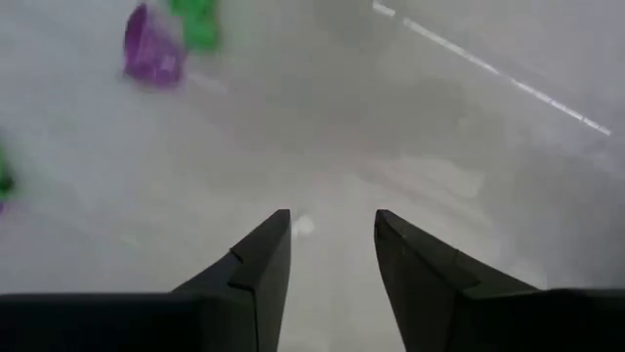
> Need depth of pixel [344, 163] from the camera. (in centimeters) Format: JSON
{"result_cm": 14.4}
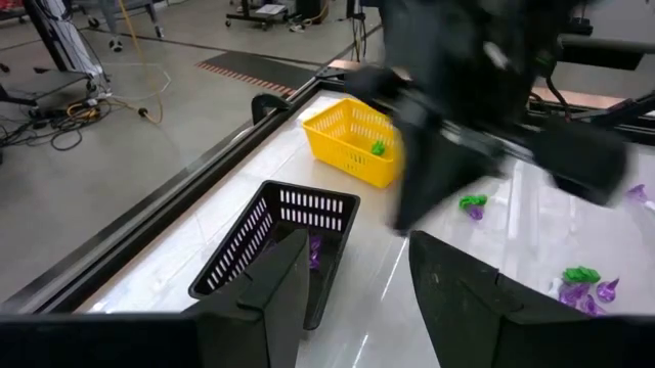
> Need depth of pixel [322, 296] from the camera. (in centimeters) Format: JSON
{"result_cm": 27.6}
